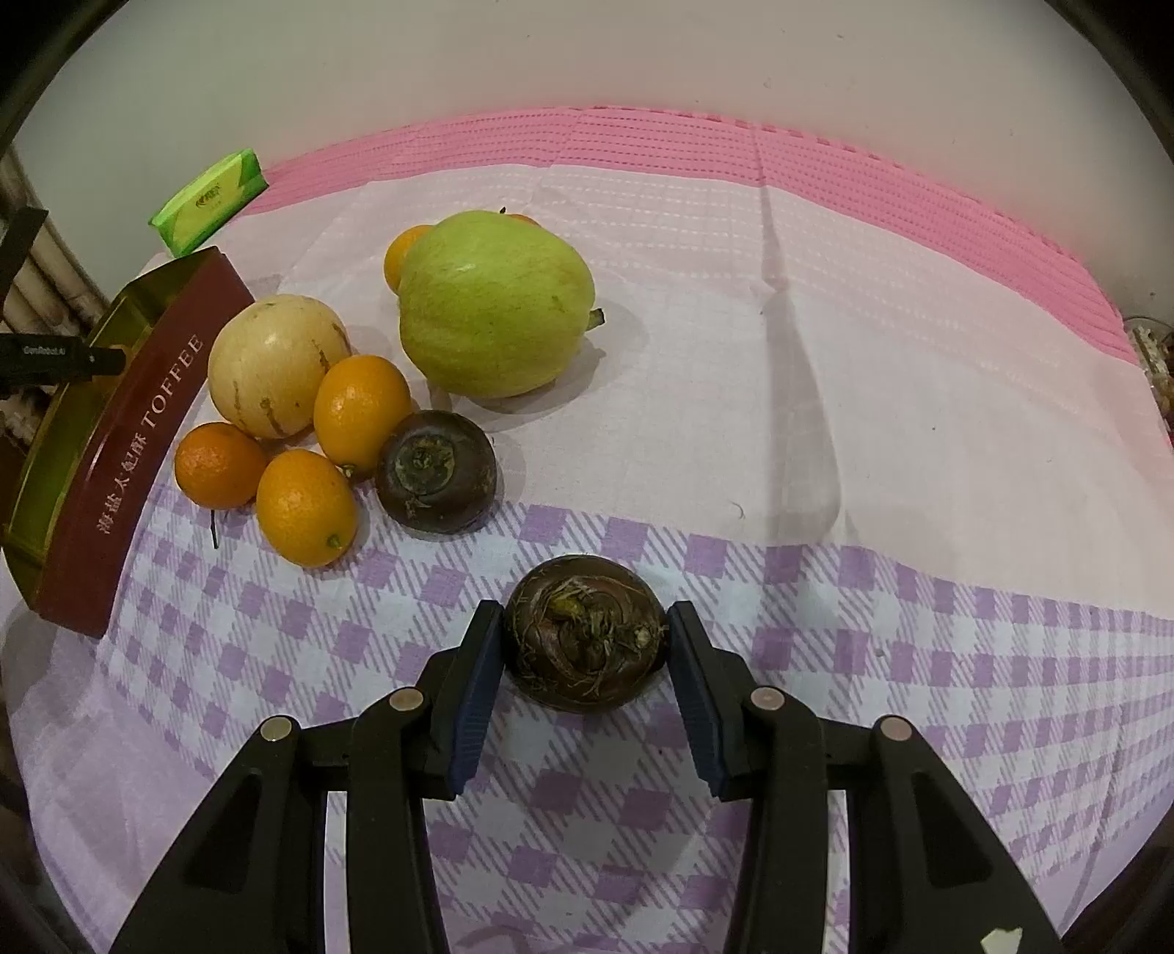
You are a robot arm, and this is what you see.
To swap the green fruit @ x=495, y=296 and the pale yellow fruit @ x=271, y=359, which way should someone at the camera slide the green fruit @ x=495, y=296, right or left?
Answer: Left
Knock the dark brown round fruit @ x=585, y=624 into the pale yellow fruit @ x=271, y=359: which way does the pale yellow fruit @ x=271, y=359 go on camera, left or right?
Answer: Left
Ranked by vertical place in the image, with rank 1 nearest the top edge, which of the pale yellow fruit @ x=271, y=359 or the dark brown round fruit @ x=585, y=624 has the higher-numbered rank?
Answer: The dark brown round fruit
